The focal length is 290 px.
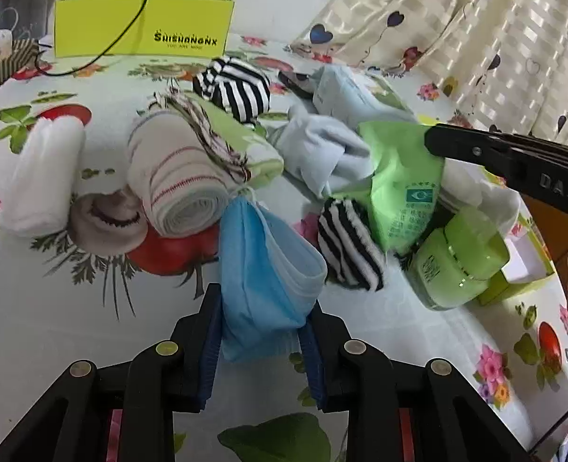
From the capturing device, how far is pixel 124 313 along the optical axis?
12.2 cm

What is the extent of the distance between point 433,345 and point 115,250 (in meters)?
0.205

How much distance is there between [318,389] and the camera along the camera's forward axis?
0.075 m

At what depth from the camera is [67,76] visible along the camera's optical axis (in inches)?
9.63

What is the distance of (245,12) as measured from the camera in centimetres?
46.6

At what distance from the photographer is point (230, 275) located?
10.9cm

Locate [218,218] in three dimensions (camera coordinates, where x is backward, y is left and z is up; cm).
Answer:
(-16.3, 3.7, 0.7)

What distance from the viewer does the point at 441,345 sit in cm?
16.7

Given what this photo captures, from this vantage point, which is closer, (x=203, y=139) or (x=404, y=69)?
(x=203, y=139)

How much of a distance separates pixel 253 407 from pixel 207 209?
0.337 ft

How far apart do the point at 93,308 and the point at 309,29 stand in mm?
619

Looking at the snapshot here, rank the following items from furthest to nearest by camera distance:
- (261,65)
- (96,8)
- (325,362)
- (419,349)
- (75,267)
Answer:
(261,65) > (96,8) > (419,349) > (75,267) > (325,362)

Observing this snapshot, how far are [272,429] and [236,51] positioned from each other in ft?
1.712

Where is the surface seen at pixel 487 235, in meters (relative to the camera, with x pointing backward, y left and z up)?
(-0.158, -0.135, -0.004)

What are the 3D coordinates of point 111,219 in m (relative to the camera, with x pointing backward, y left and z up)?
(-0.152, 0.103, 0.006)

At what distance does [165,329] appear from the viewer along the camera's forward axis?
0.125 m

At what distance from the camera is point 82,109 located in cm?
21.0

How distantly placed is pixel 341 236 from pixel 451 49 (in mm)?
716

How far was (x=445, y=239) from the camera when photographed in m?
0.171

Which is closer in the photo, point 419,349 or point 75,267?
point 75,267

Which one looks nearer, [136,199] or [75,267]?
[75,267]

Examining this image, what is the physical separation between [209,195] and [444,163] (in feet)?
0.483

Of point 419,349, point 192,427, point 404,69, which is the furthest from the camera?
point 404,69
